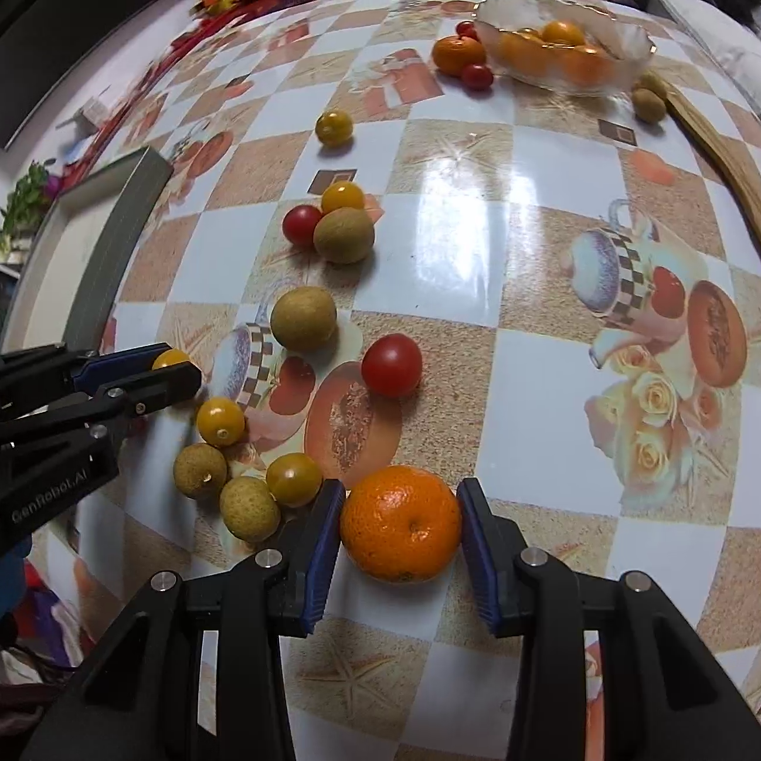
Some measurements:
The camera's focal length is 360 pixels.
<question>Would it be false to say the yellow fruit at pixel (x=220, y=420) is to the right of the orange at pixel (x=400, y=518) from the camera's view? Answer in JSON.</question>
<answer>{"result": "yes"}</answer>
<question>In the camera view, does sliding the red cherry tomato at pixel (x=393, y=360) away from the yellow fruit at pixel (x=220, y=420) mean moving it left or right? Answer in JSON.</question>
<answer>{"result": "right"}</answer>
